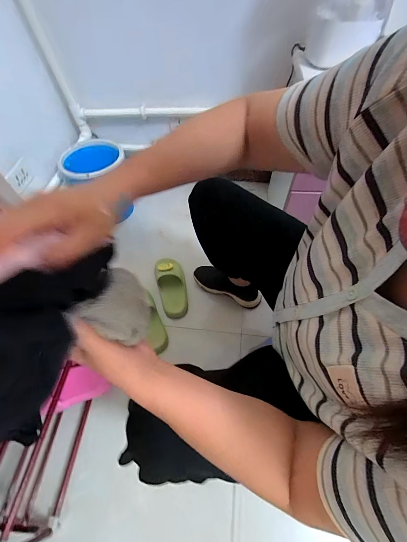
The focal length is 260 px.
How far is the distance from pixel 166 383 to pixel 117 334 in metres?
0.08

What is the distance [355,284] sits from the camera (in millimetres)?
232

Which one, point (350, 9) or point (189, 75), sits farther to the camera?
point (189, 75)

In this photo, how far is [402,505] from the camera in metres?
0.16

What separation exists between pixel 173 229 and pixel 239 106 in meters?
0.77

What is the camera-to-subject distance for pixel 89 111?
1.05 meters

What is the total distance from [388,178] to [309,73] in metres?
0.72

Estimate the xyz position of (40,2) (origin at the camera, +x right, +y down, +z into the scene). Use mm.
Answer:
(-498, -820, 793)

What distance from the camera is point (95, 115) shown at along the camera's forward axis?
1053 mm

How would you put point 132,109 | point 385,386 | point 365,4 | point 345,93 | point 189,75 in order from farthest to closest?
1. point 132,109
2. point 189,75
3. point 365,4
4. point 345,93
5. point 385,386

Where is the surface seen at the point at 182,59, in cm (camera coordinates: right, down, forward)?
(-7.0, -69.7, 85.7)

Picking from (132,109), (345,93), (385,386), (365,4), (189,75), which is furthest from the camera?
(132,109)

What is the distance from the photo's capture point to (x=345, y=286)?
0.790ft

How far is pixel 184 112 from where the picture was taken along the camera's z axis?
1.03 meters

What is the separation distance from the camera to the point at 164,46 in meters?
0.79

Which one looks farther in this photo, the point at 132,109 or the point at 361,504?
the point at 132,109

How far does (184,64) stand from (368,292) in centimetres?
99.1

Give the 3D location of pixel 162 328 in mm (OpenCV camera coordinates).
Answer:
(-128, 180, 817)

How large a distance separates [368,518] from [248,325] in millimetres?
664

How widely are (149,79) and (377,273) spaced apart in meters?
1.06

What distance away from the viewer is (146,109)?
3.268 feet

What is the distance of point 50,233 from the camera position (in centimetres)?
21.4

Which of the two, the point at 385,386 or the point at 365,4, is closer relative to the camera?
the point at 385,386
